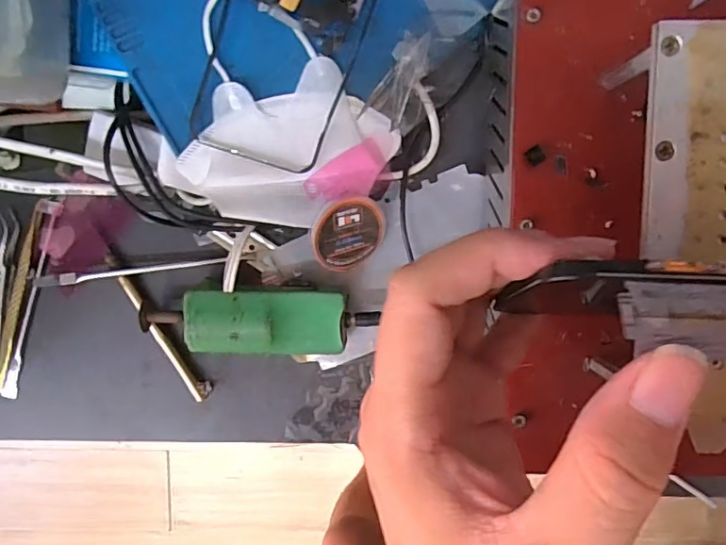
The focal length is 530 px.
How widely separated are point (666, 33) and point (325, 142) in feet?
0.565

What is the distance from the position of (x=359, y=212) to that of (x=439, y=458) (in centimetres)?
19.1

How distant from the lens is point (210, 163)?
297mm

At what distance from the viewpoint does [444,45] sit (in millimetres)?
323

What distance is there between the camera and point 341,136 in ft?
1.025

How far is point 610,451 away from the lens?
0.409 ft

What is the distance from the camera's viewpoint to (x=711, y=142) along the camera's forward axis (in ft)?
0.691

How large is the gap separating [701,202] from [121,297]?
327mm

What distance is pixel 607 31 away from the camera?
0.260 metres

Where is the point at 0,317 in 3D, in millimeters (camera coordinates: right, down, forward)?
(-240, 30, 354)

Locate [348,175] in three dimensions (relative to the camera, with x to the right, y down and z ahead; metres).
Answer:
(-0.009, -0.058, 0.319)

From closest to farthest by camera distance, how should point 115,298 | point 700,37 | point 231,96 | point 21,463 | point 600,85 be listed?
1. point 700,37
2. point 600,85
3. point 231,96
4. point 115,298
5. point 21,463

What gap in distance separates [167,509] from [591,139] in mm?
1234

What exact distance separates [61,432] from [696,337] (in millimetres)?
389

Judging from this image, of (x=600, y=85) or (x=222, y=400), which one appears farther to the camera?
(x=222, y=400)

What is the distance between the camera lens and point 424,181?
33.9cm

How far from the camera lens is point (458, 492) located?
15.2 centimetres

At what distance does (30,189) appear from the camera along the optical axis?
0.293 meters

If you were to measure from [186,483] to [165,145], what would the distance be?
1.104 metres

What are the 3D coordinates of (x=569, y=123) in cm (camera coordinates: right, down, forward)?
(10.2, -7.4, 26.4)

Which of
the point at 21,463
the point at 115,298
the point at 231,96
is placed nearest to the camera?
the point at 231,96

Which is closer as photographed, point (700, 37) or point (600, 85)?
point (700, 37)

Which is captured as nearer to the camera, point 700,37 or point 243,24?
point 700,37
